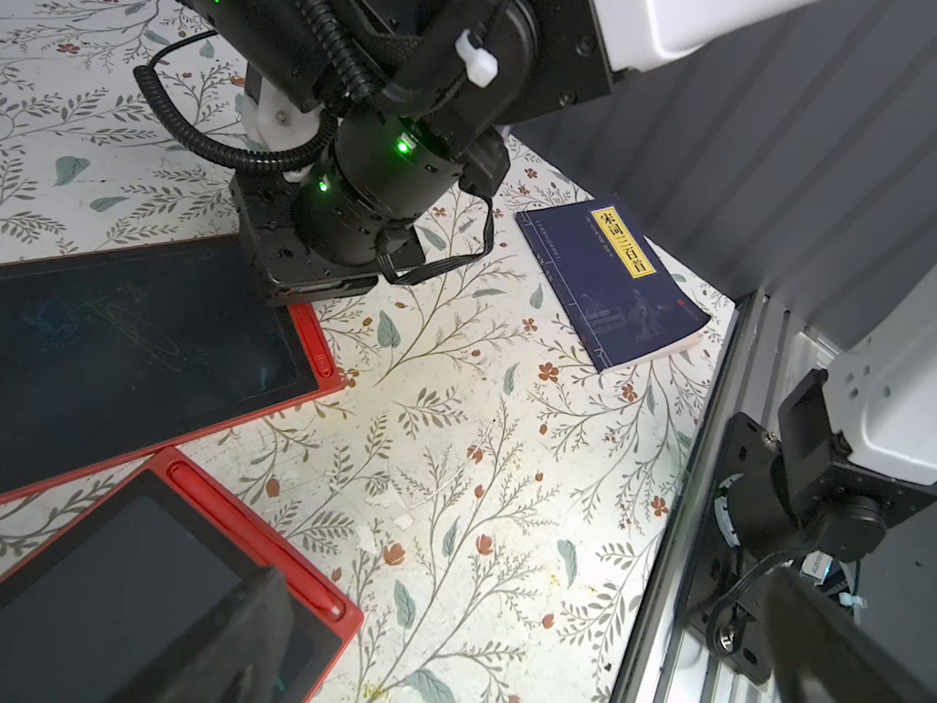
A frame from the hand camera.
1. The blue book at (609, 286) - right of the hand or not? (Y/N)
Y
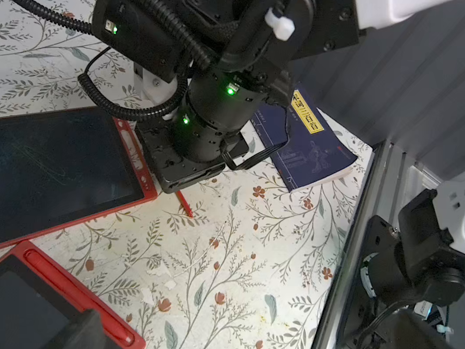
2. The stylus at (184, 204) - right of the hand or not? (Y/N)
N
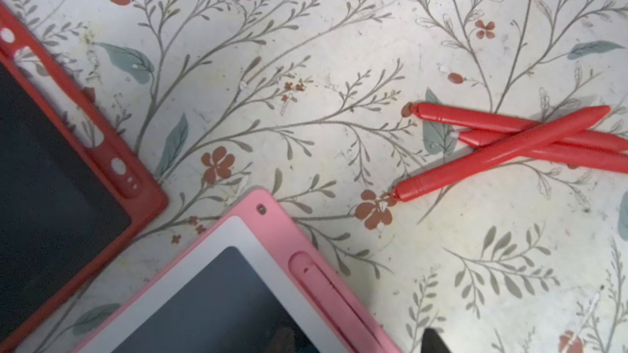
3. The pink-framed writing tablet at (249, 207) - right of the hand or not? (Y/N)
N
